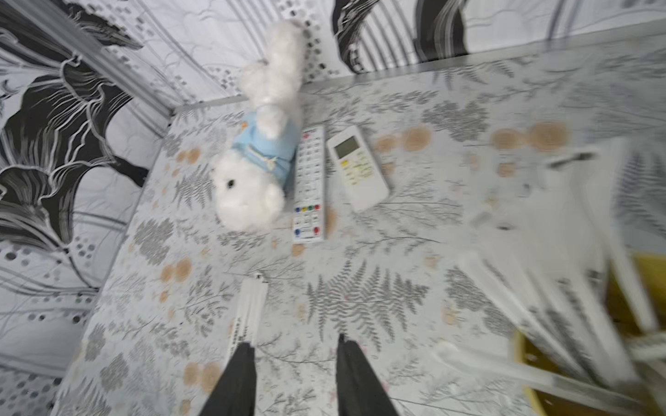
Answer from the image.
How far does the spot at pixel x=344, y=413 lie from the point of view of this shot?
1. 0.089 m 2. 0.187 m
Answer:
1
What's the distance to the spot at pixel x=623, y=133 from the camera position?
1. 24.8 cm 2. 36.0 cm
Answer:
2
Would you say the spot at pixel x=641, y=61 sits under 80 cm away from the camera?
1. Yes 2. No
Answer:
1
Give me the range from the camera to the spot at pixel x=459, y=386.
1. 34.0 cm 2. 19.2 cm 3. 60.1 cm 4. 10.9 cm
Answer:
1
